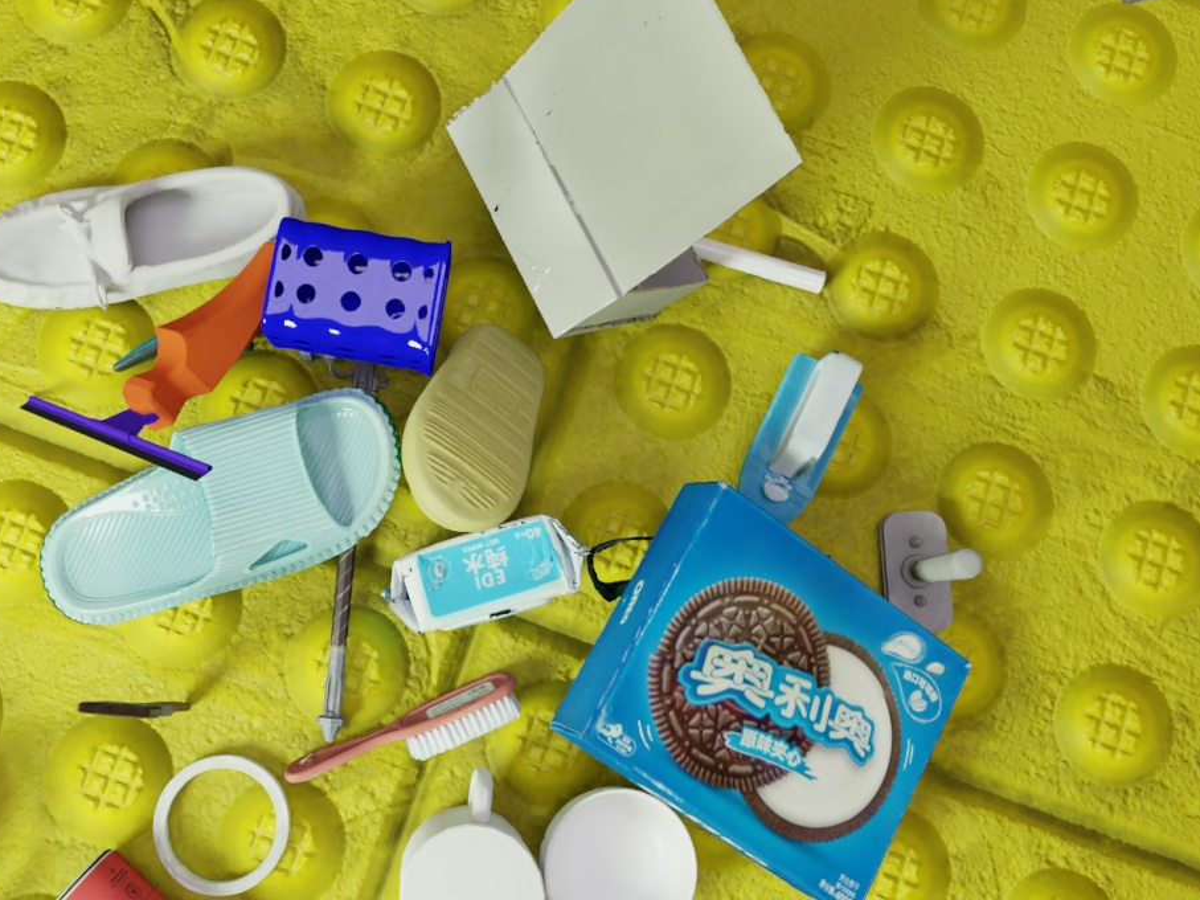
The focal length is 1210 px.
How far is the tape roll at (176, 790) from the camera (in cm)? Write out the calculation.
Edges: (221, 754), (221, 897)
True size across the view ~ 9.8 cm
Size in the image = 897 - 754 = 143 px
Depth = focal length * true size / size in the image = 1210 * 9.8 / 143 = 82.9 cm
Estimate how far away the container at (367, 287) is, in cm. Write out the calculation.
Edges: (267, 280), (443, 309)
True size across the view ~ 12.1 cm
Size in the image = sqrt((443 - 267)**2 + (309 - 280)**2) = 178 px
Depth = focal length * true size / size in the image = 1210 * 12.1 / 178 = 82.3 cm
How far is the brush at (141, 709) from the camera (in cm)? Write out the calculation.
Edges: (77, 709), (188, 710)
True size across the view ~ 7.2 cm
Size in the image = sqrt((188 - 77)**2 + (710 - 709)**2) = 111 px
Depth = focal length * true size / size in the image = 1210 * 7.2 / 111 = 78.5 cm
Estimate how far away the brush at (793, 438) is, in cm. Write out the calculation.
Edges: (840, 352), (764, 510)
True size across the view ~ 12.6 cm
Size in the image = sqrt((840 - 764)**2 + (510 - 352)**2) = 175 px
Depth = focal length * true size / size in the image = 1210 * 12.6 / 175 = 87.1 cm
